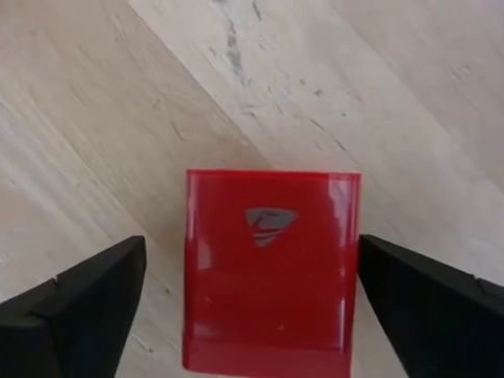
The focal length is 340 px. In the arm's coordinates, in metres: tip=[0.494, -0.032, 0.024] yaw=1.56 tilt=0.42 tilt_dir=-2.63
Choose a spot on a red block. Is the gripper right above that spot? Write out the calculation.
Red block: at (271, 267)
Spot straight below the gripper: (250, 247)
Error right in the image ~ 0.008 m
Error up in the image ~ -0.001 m
Image right, in the arm's axes = (cos(yaw), sin(yaw)) = (cos(1.56), sin(1.56)) = (0.011, 1.000)
Image up, in the arm's axes = (-sin(yaw), cos(yaw)) = (-1.000, 0.011)
Move = error right * image right + error up * image up = 0.008 * (0.011, 1.000) + (-0.001) * (-1.000, 0.011) = (0.001, 0.008) m
New position = tip + move = (0.494, -0.032) + (0.001, 0.008) = (0.495, -0.024) m
Distance to move = sqrt(0.001**2 + 0.008**2) = 0.008 m
Lined up (within 0.02 m)? 0.008 < 0.02, so yes
